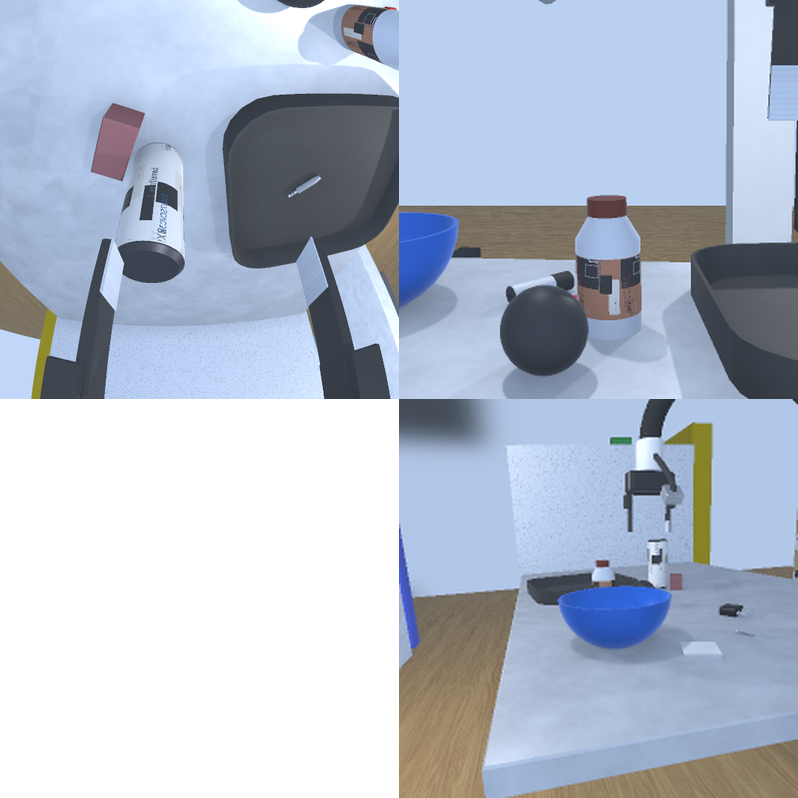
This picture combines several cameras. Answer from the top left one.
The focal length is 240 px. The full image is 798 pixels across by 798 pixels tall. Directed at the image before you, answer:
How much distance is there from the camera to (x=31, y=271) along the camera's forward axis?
42.1 centimetres

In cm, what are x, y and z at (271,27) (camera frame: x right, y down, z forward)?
(6.4, -15.2, 17.0)

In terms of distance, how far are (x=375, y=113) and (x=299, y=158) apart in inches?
4.53

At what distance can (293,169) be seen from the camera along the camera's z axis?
10.93 inches

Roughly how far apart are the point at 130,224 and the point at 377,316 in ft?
5.82

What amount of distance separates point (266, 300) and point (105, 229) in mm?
427

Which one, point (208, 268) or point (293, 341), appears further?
point (293, 341)

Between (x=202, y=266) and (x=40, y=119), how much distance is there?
0.34 m

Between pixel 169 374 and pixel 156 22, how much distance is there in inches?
28.42

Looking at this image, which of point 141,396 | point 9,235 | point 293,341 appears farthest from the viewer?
point 293,341

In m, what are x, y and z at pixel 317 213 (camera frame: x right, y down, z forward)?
(0.177, 0.020, 0.335)

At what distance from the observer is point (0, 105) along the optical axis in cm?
19.2

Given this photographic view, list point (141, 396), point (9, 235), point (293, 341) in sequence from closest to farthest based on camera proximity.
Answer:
point (9, 235)
point (141, 396)
point (293, 341)

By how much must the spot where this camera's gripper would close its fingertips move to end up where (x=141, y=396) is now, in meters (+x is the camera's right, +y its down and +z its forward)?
(-0.159, 0.491, 0.362)

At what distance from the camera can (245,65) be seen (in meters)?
0.20

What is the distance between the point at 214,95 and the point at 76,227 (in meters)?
0.27

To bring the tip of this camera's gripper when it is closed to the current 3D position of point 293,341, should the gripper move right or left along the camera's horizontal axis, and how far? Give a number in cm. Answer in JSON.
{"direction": "right", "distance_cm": 27.2}

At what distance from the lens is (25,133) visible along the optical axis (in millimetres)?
220

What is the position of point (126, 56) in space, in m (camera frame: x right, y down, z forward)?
(-0.065, -0.127, 0.183)

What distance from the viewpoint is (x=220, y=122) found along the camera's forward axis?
236 mm

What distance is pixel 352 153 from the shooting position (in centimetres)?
26.4

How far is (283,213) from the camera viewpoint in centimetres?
33.0

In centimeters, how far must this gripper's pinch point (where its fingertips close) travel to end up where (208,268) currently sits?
31.8

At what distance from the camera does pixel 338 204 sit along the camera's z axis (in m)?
0.33

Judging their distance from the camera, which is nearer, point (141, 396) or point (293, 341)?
point (141, 396)
